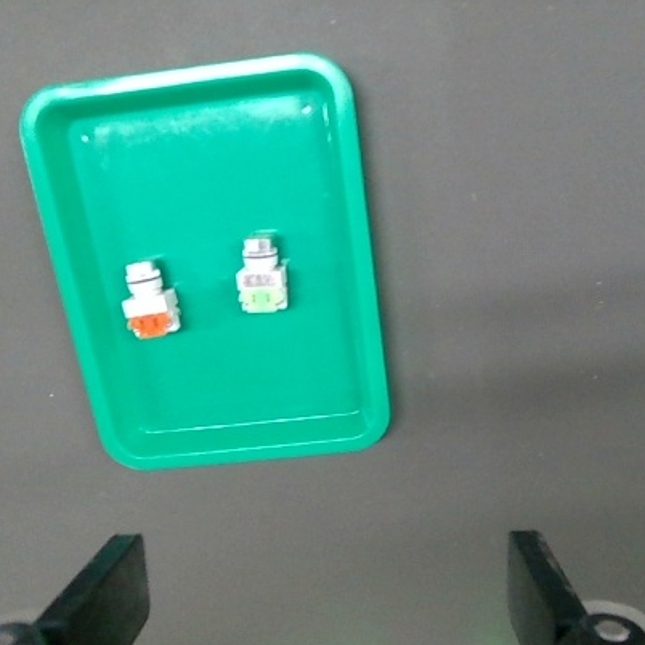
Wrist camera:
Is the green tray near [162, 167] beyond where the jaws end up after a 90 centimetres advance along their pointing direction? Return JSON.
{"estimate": false}

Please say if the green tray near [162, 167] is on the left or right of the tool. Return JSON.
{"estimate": "left"}

